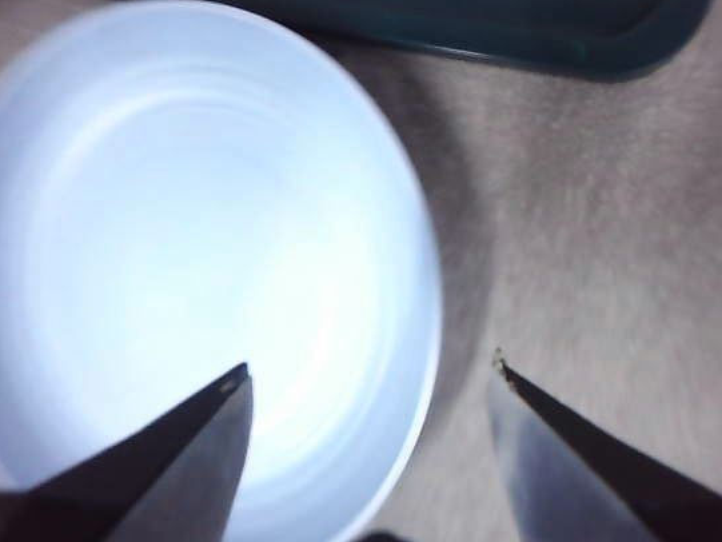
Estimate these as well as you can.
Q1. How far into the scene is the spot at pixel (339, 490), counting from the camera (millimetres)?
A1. 199 mm

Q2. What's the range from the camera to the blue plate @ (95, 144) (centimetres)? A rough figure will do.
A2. 23 cm

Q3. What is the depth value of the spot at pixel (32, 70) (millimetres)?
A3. 208 mm

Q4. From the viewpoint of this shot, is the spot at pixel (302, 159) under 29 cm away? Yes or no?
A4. yes

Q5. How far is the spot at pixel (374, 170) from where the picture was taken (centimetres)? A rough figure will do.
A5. 20 cm

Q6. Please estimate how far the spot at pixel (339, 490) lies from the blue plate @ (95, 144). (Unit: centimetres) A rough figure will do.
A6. 15 cm

